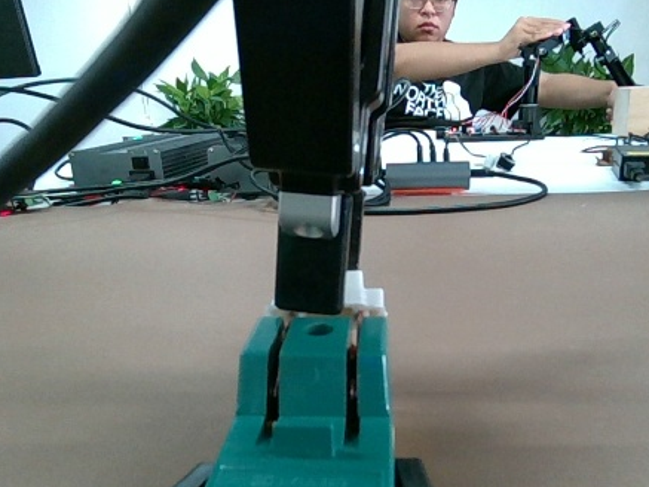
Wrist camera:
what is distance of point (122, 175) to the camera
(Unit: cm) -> Around 72cm.
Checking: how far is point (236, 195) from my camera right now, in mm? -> About 661mm from the camera.
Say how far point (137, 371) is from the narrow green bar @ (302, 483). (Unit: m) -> Somewhere around 0.16m.
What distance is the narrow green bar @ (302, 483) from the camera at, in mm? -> Roughly 128mm from the viewpoint.
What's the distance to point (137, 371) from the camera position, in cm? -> 26cm, roughly.
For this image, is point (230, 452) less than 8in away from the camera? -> Yes.
